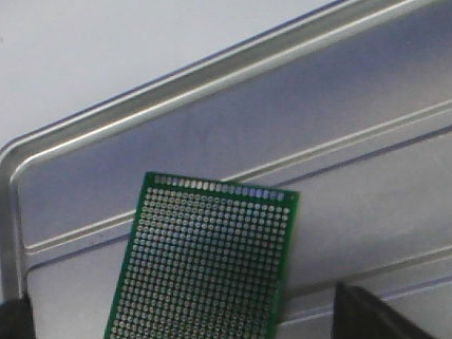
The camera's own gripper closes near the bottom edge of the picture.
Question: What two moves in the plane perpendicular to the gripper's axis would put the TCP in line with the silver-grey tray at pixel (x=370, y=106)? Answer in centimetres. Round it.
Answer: You'd move 7 cm to the right and 3 cm up.

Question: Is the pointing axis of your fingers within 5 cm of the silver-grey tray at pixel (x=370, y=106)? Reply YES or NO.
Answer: NO

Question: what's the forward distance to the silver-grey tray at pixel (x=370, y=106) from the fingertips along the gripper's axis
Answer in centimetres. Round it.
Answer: Roughly 8 cm ahead of the tips.

